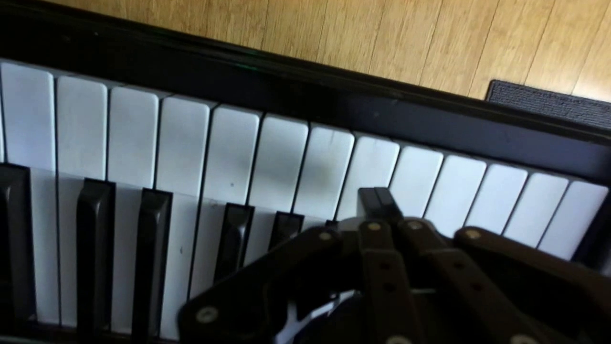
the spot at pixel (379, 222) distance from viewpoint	12.9 cm.
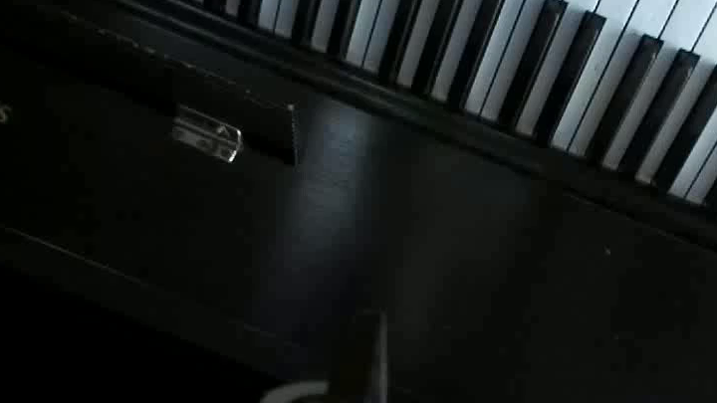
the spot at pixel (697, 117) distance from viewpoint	49.2 cm.
